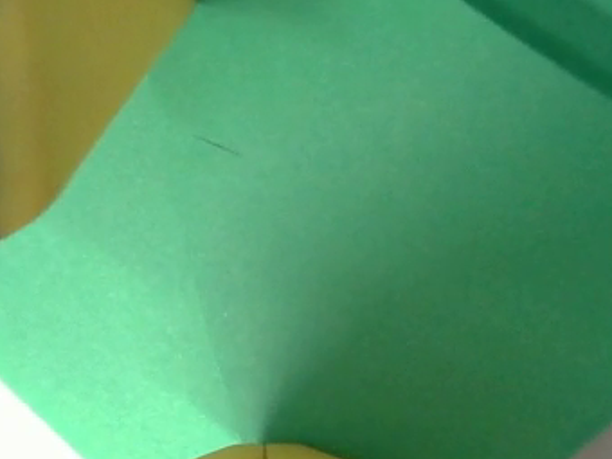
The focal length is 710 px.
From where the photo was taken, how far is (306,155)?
0.081 meters

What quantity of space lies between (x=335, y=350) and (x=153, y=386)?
32 mm

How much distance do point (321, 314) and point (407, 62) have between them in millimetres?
32

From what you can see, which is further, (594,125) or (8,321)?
(8,321)

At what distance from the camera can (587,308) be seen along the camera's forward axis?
0.073 m

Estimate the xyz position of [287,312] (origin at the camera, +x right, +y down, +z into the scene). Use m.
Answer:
(-0.002, 0.010, 0.089)

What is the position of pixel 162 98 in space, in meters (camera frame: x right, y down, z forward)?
(-0.018, -0.016, 0.087)

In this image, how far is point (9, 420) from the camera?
0.412ft

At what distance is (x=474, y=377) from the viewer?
0.081 meters

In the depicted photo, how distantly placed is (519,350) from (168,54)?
5.3 centimetres

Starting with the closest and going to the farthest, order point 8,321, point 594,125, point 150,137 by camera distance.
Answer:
point 594,125 → point 150,137 → point 8,321

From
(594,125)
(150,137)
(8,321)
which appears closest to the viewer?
(594,125)

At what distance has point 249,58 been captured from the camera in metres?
0.080

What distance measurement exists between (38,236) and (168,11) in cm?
4.8

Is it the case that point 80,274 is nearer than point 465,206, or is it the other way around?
point 465,206

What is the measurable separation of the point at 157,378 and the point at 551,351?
5.6cm

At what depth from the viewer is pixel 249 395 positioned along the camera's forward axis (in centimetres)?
9.6

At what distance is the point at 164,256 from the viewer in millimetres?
96

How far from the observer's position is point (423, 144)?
2.94 inches

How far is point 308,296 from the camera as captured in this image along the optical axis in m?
0.087

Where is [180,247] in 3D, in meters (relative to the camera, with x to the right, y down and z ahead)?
(-0.017, 0.002, 0.094)

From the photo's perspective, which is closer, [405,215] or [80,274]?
[405,215]
